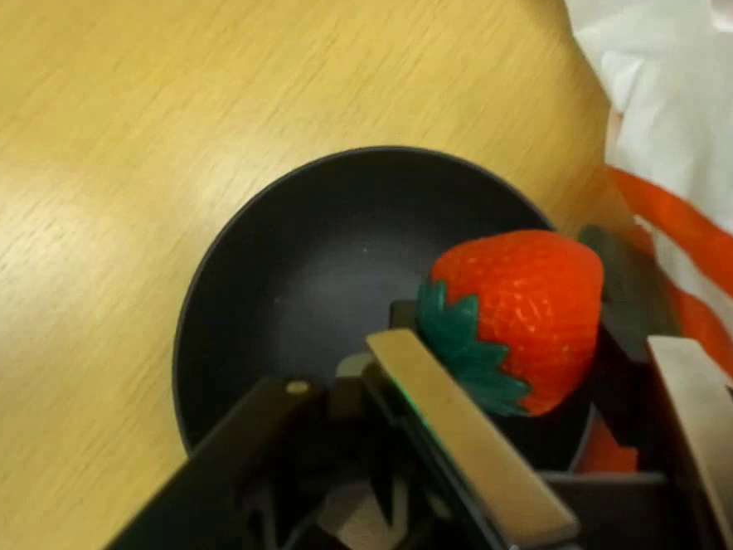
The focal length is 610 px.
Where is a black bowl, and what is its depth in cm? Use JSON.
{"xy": [327, 250], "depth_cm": 29.2}
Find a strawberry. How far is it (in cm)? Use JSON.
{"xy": [511, 291], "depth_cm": 14.1}
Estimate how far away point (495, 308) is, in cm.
14.0
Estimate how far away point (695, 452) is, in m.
0.092
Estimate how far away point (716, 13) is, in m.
0.347
